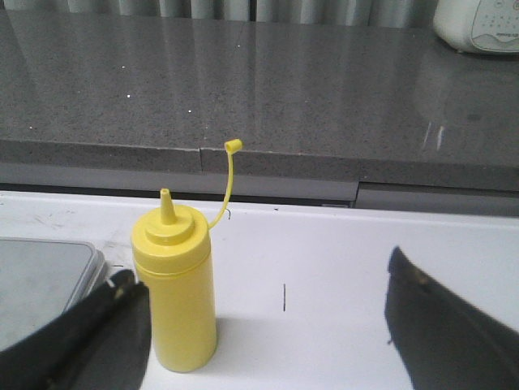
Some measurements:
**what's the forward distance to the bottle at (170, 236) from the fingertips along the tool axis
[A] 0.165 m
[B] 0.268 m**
A

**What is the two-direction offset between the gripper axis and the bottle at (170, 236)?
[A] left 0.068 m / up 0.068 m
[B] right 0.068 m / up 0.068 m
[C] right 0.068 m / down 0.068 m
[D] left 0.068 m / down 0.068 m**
D

